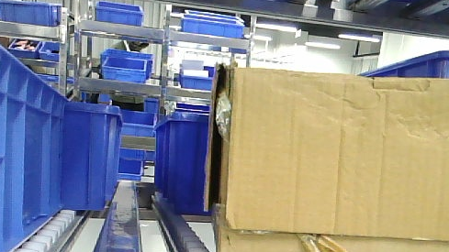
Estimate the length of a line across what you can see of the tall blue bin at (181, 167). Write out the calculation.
Physical size ≈ 16.5 cm
Edge pixels: (181, 113), (182, 212)
Apparent size = √((182 − 181)² + (212 − 113)²) = 99 px
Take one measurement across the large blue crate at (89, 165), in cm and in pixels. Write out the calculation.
Physical size ≈ 16.3 cm
Edge pixels: (86, 209), (94, 105)
Apparent size = √((94 − 86)² + (209 − 105)²) = 104 px
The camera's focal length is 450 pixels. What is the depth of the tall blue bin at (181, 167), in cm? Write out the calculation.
Distance from the camera = focal length × physical size ÷ apparent size = 450 × 16.5 ÷ 99 = 75.0 cm
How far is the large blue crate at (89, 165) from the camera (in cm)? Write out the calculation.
Distance from the camera = focal length × physical size ÷ apparent size = 450 × 16.3 ÷ 104 = 70.5 cm
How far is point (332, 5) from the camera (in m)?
1.092
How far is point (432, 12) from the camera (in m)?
1.094
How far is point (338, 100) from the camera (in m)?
0.429
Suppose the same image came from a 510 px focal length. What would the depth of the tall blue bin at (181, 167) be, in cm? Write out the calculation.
Distance from the camera = focal length × physical size ÷ apparent size = 510 × 16.5 ÷ 99 = 85.0 cm
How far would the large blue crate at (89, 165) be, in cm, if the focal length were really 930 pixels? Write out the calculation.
Distance from the camera = focal length × physical size ÷ apparent size = 930 × 16.3 ÷ 104 = 145.8 cm
